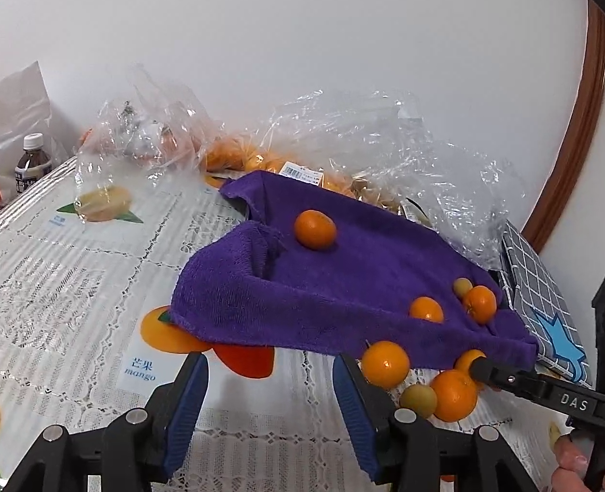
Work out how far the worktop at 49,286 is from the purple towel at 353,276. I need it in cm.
around 25.5 cm

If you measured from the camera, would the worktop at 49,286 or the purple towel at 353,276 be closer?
the worktop

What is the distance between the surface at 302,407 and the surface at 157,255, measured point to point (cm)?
around 15.4 cm

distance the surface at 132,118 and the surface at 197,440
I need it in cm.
around 33.2 cm

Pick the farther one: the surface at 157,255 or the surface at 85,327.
the surface at 157,255

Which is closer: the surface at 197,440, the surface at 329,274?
the surface at 197,440

